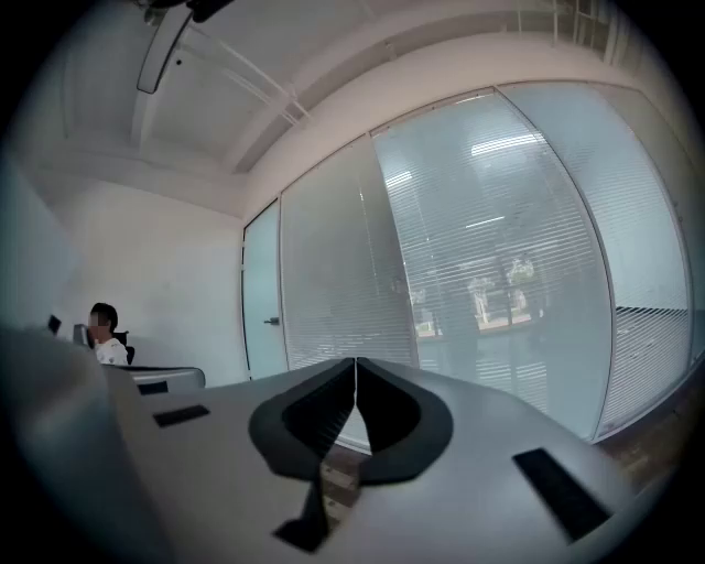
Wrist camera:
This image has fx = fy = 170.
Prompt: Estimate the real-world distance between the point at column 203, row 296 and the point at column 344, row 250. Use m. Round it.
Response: 2.1

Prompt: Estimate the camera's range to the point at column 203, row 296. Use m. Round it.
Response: 1.8

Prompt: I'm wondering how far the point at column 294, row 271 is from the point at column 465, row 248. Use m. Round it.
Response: 1.4

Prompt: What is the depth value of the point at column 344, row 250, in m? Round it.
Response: 1.2

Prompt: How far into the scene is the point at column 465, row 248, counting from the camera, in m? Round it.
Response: 0.8

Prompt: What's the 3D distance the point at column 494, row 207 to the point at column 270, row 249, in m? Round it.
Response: 2.1

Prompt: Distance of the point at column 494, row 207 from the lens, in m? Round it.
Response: 0.7

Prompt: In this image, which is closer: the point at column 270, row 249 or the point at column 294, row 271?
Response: point at column 294, row 271

